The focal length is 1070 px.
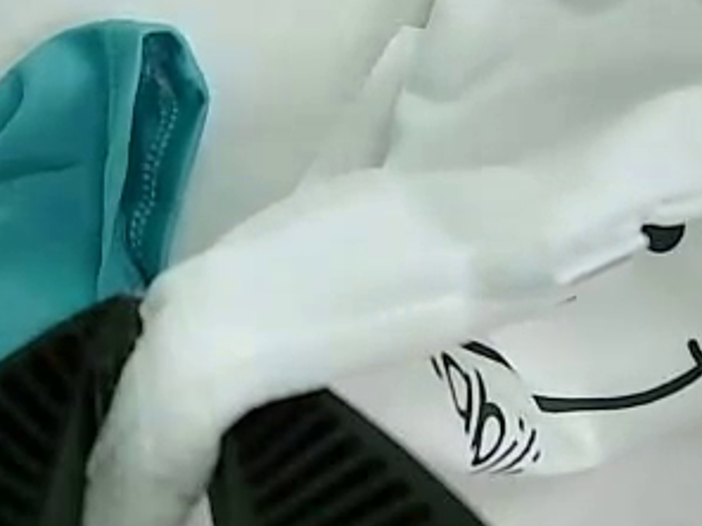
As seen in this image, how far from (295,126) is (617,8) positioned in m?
0.080

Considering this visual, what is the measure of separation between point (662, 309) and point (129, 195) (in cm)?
12.1

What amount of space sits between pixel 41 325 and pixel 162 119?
55 millimetres

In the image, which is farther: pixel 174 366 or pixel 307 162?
pixel 307 162

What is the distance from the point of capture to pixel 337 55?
0.260 meters

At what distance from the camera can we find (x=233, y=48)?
262mm

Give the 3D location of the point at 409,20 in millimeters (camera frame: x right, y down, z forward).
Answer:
(14, -58, 257)

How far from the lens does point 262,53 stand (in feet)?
0.857

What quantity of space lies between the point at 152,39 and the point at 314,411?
140mm

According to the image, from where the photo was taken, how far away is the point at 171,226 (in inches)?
9.92

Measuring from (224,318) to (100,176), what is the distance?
14.0 centimetres

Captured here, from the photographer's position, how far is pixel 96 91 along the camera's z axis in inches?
9.68

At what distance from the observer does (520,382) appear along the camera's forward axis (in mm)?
241

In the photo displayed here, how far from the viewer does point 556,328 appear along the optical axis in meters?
0.241

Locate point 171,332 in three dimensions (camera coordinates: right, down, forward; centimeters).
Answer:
(-2.0, 0.8, 12.0)

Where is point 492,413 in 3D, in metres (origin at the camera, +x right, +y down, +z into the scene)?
(0.030, 0.032, 0.237)

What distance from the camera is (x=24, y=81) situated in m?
0.248

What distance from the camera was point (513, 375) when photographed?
24.0 centimetres

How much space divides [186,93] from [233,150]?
0.026m
